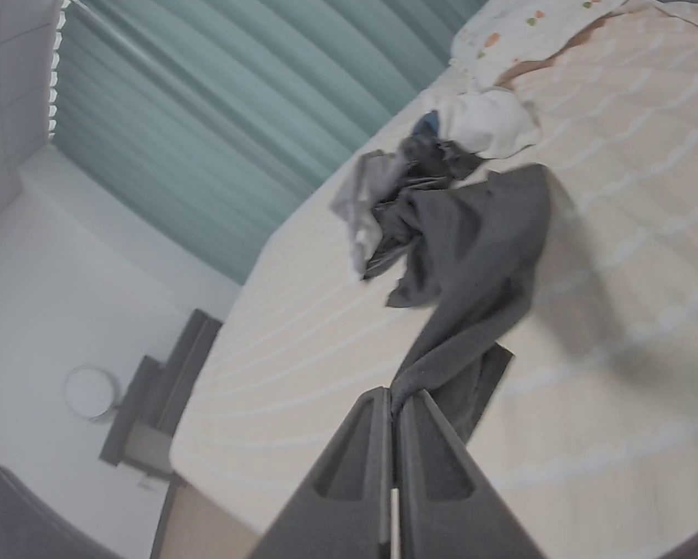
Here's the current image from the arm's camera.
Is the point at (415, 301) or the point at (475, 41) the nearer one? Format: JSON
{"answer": "point at (415, 301)"}
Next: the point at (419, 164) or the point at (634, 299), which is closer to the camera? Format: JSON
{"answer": "point at (634, 299)"}
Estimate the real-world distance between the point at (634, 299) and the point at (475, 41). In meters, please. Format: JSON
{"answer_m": 0.772}
